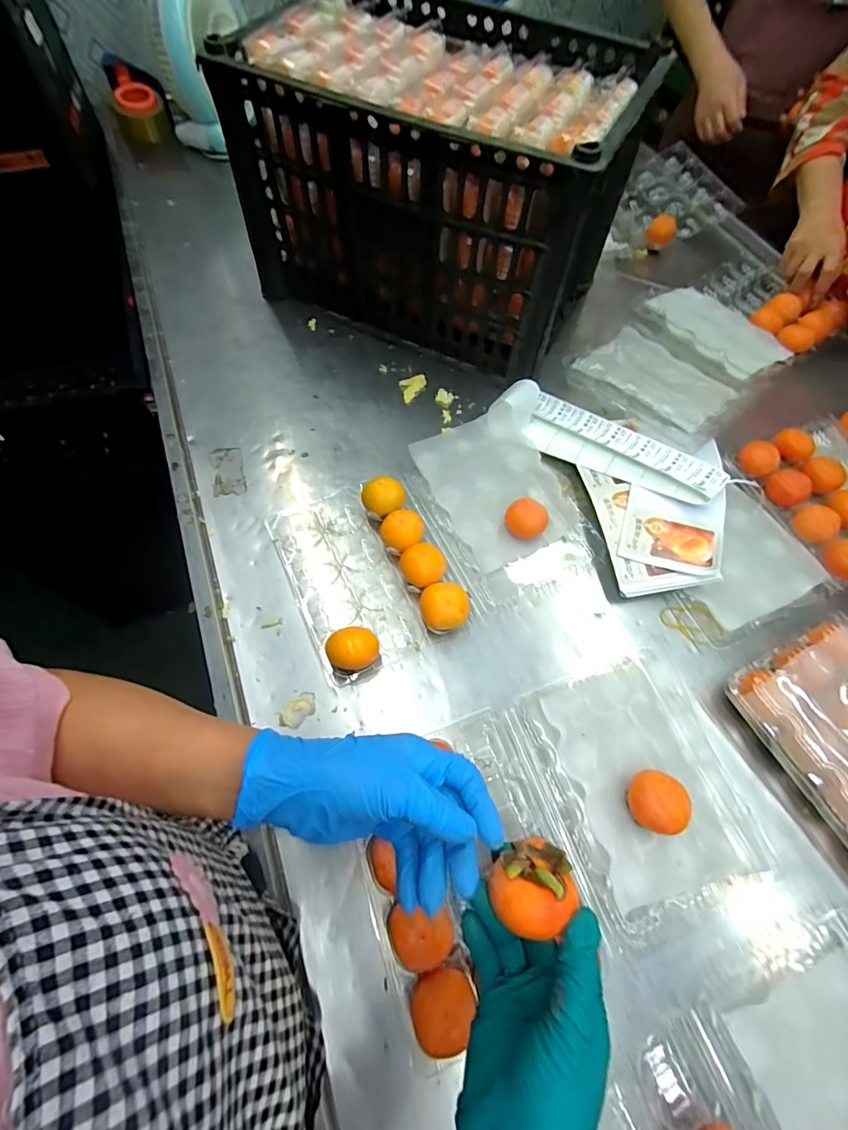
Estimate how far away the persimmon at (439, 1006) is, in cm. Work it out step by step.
Edge pixels: (443, 966), (443, 1060)
Real size ≈ 7.3 cm
Size in the image = 1060 - 966 = 94 px
Focal length ≈ 470 px
Depth = focal length * real size / size in the image = 470 * 7.3 / 94 = 36.5 cm
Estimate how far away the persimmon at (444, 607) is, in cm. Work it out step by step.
Edge pixels: (445, 580), (445, 633)
Real size ≈ 5.7 cm
Size in the image = 633 - 580 = 53 px
Depth = focal length * real size / size in the image = 470 * 5.7 / 53 = 50.5 cm
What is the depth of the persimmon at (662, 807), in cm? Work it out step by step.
Edge pixels: (659, 770), (660, 835)
Real size ≈ 6.0 cm
Size in the image = sqrt((660 - 659)^2 + (835 - 770)^2) = 65 px
Depth = focal length * real size / size in the image = 470 * 6.0 / 65 = 43.4 cm
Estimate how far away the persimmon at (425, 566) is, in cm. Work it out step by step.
Edge pixels: (402, 574), (442, 554)
Real size ≈ 5.1 cm
Size in the image = sqrt((442 - 402)^2 + (574 - 554)^2) = 45 px
Depth = focal length * real size / size in the image = 470 * 5.1 / 45 = 53.3 cm
